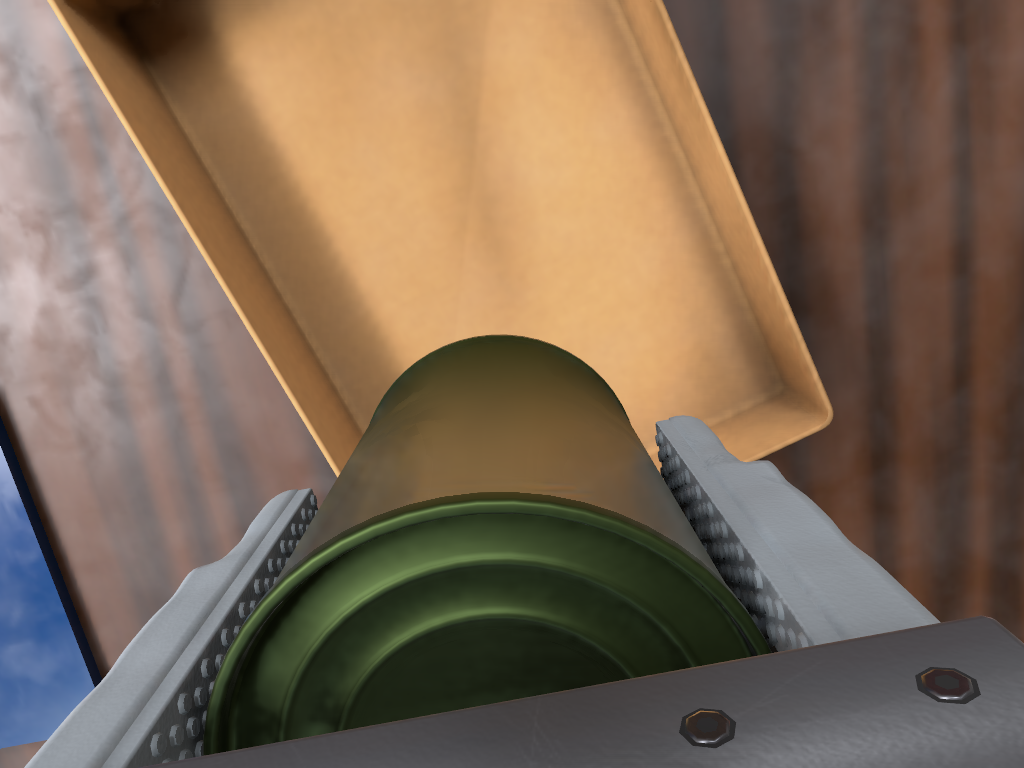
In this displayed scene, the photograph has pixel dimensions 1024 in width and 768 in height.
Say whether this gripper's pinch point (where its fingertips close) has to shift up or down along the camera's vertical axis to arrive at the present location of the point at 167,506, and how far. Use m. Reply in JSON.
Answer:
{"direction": "down", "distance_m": 0.040}

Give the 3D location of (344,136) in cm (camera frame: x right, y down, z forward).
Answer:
(-8.2, -12.2, 35.8)

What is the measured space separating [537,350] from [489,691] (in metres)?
0.115

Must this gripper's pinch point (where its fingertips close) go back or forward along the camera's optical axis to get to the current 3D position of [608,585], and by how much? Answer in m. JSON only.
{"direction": "back", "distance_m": 0.079}

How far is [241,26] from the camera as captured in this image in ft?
1.134

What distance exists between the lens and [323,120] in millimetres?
356

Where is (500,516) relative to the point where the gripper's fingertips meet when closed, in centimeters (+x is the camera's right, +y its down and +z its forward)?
(0.3, -1.0, -8.1)

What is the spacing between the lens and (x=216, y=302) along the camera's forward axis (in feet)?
1.247

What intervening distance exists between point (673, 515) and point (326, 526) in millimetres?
57

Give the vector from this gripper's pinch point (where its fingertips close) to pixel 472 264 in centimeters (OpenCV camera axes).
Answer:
(-1.5, -9.0, 19.1)

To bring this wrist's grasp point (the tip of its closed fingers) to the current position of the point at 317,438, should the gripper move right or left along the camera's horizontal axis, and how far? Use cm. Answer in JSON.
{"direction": "left", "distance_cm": 8.5}

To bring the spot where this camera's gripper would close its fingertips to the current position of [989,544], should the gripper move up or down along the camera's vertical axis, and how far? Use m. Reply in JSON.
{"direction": "down", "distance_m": 0.064}

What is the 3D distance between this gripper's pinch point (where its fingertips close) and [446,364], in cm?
3.8

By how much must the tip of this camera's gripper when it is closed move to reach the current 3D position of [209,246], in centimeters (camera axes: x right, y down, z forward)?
(-12.8, -8.9, 13.6)

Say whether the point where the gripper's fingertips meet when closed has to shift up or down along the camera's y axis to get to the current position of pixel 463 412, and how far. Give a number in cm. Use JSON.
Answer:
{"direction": "up", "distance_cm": 2.3}

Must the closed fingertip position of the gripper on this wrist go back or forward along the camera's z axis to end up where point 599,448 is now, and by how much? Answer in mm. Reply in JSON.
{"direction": "back", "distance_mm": 50}

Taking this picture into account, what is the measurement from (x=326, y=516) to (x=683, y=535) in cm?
5.8

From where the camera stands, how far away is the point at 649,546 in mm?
99

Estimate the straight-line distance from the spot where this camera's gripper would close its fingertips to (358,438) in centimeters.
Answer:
21.6

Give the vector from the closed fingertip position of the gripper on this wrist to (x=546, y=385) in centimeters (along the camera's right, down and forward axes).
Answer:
(1.3, -2.8, -1.5)
